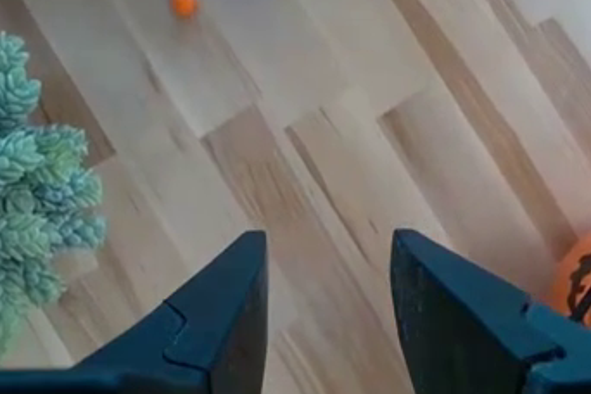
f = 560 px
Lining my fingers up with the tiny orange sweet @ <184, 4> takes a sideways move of 6.9 cm left.
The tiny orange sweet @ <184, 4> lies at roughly 31.8 cm from the camera.
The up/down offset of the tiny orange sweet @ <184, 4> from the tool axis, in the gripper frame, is 2.5 cm up.
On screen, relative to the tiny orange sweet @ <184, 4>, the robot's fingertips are lower.
